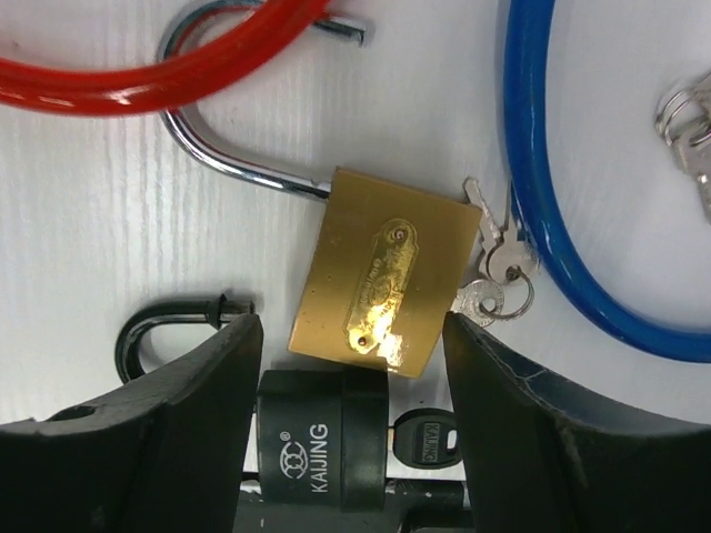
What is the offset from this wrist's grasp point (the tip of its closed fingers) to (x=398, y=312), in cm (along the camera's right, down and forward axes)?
(1.6, -0.2, 1.5)

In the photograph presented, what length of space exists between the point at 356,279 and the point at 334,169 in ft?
0.125

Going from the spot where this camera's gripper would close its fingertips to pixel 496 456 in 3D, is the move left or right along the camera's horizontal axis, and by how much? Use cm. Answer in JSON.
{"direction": "right", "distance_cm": 2.9}

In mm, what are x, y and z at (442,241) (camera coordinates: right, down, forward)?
(29, -8, 158)

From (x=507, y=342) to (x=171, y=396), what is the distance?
0.464 ft

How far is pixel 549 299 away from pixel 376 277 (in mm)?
72

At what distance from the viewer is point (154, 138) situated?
0.514ft

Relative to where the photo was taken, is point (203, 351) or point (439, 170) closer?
point (203, 351)

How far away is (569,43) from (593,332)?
10.8 cm

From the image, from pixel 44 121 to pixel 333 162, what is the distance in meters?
0.093

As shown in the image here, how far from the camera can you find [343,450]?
0.567ft

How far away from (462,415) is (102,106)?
13.4cm

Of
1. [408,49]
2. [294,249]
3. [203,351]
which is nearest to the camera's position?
[203,351]

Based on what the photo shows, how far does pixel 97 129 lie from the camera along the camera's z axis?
155 millimetres

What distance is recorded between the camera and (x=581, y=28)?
0.495 feet

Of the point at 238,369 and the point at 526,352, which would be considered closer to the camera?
the point at 238,369

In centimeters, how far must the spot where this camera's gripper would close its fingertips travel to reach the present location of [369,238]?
2.8

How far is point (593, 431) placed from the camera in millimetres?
59

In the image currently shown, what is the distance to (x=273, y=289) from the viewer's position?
177 millimetres

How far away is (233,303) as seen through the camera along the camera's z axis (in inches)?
6.88

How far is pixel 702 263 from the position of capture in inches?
7.18

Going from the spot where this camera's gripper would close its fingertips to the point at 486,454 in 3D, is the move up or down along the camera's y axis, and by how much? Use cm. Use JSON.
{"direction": "down", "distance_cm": 2.3}

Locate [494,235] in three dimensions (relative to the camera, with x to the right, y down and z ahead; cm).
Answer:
(5.0, -1.1, 17.2)

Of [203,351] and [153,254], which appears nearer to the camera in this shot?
[203,351]

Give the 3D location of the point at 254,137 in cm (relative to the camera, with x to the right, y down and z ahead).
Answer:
(-3.3, -4.3, 15.8)

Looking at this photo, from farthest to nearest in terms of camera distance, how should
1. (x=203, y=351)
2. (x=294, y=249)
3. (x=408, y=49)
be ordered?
1. (x=294, y=249)
2. (x=408, y=49)
3. (x=203, y=351)

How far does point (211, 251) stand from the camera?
6.75 inches
